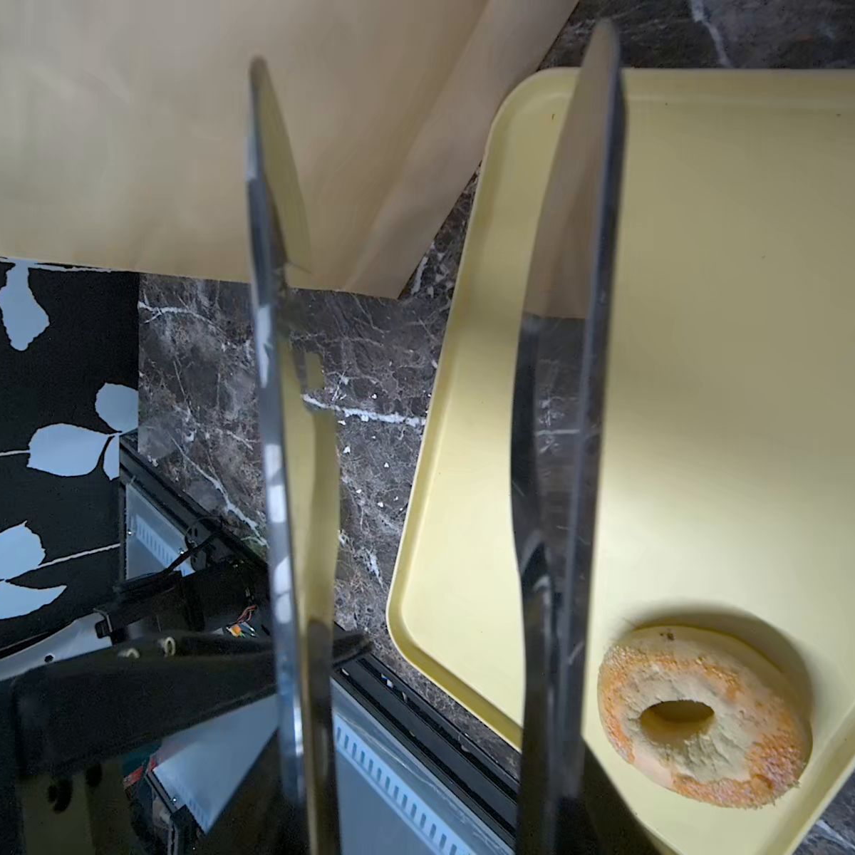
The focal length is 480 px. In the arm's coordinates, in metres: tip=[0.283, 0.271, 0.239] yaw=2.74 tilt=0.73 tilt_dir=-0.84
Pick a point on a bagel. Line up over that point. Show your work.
Bagel: pixel (703, 719)
Spot straight below the gripper: (672, 482)
Offset right in the picture ~ 0.028 m
Offset up in the picture ~ -0.113 m
Picture right, in the arm's axes = (cos(yaw), sin(yaw)) = (cos(2.74), sin(2.74)) = (-0.920, 0.391)
Picture up, in the arm's axes = (-sin(yaw), cos(yaw)) = (-0.391, -0.920)
Move = offset right * picture right + offset up * picture up = 0.028 * (-0.920, 0.391) + (-0.113) * (-0.391, -0.920) = (0.018, 0.115) m
Goal = tip + move = (0.283, 0.271) + (0.018, 0.115) = (0.301, 0.386) m
Distance to move = sqrt(0.018**2 + 0.115**2) = 0.116 m
Lined up before the move (within 0.02 m)? 0.116 >= 0.02, so no
